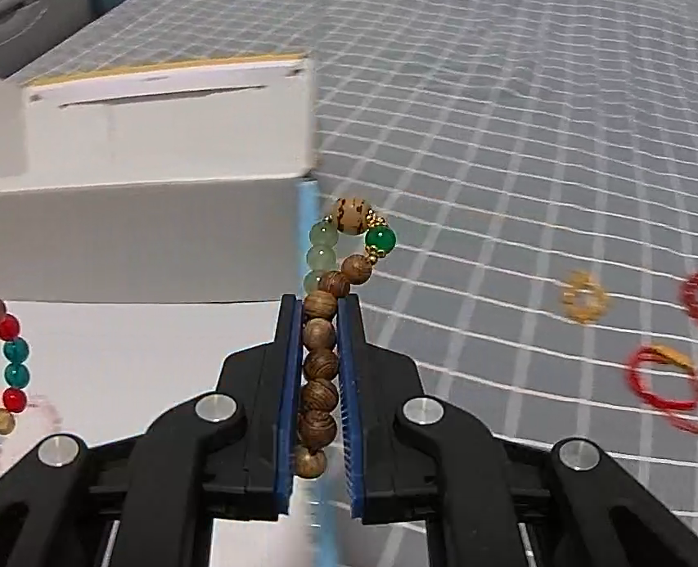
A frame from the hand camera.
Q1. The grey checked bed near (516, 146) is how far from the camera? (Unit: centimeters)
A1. Around 53.1 cm.

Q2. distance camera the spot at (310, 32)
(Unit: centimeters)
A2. Maybe 75.7 cm.

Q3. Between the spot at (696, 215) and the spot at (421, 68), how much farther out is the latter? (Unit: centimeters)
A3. My estimate is 22.0 cm.

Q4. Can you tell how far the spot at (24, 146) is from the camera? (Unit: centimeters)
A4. I'd estimate 48.0 cm.

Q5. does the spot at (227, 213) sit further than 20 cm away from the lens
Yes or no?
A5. Yes.

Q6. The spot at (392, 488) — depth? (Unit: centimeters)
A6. 7.2 cm, roughly.

